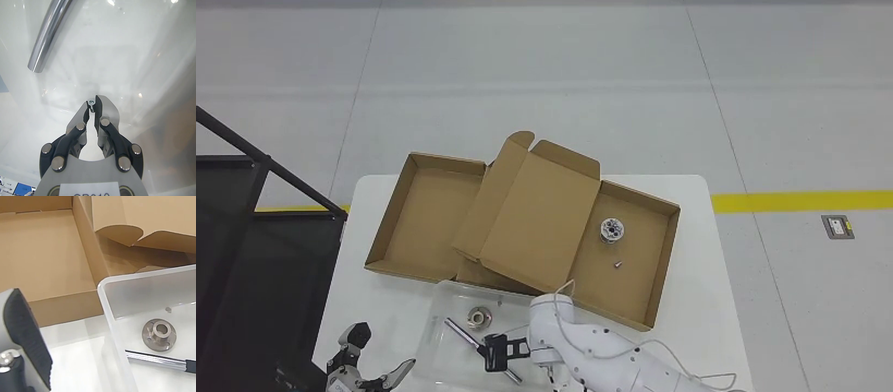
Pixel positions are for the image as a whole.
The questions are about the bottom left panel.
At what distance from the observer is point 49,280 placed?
0.430 meters

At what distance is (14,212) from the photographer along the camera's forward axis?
537 millimetres

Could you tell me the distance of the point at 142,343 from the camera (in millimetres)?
358

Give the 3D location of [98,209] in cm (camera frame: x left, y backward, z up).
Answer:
(-0.1, -36.6, 13.8)

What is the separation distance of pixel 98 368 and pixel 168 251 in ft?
0.781

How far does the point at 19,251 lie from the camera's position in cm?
47.0

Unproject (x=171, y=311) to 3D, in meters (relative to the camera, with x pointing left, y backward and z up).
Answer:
(-0.134, -0.394, -0.032)

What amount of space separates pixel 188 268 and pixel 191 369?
0.154 metres

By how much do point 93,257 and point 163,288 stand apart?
14.4 centimetres

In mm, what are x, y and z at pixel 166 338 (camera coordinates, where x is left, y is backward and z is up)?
(-111, -345, -70)

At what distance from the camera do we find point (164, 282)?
0.336 meters

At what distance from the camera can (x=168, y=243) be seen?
13.39 inches

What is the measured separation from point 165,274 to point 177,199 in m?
0.257

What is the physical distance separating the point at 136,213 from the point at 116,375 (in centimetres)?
29.4

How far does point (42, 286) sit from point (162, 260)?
0.225 metres

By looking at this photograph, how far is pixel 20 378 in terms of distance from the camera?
8.2 cm

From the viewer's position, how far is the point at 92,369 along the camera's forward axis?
33.1 centimetres

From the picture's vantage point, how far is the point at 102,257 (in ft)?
1.226
